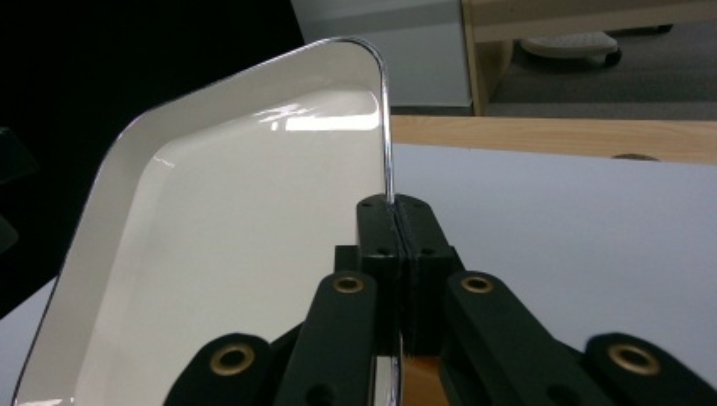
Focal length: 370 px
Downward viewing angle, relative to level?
approximately 39 degrees

